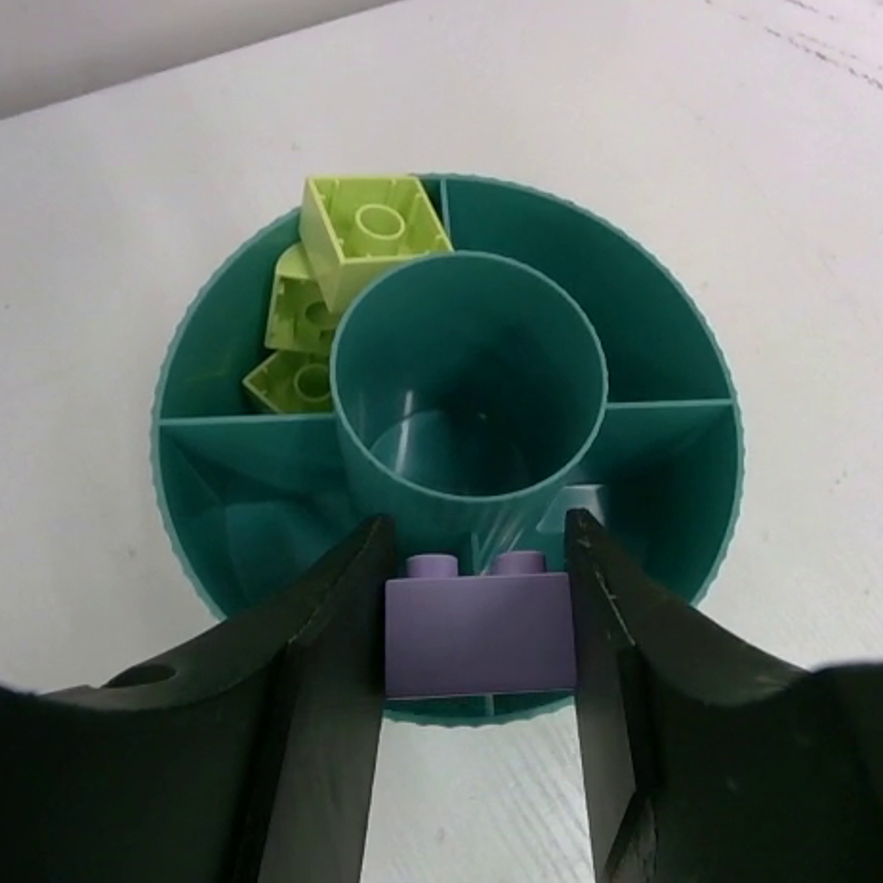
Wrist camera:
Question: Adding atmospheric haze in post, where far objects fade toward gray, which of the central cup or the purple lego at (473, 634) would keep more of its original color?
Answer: the purple lego

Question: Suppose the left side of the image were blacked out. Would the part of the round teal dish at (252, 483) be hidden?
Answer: yes

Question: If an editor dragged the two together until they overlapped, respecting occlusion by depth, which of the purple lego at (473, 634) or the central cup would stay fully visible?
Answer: the purple lego

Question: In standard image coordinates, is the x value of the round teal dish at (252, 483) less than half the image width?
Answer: yes

